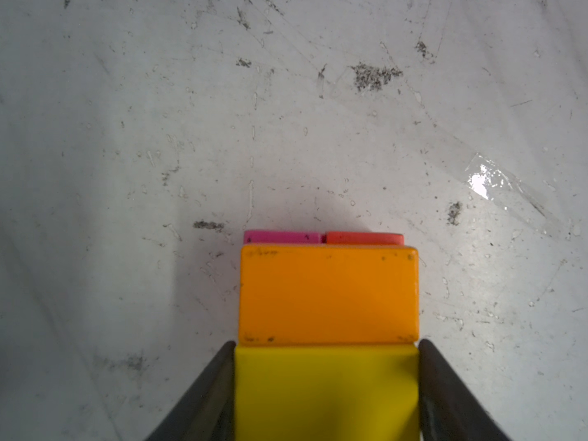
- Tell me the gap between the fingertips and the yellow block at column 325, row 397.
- 11mm.
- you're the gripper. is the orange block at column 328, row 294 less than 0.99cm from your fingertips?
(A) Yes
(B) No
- B
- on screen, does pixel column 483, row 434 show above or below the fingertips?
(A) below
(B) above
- A
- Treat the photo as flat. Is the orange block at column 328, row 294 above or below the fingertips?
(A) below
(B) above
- B
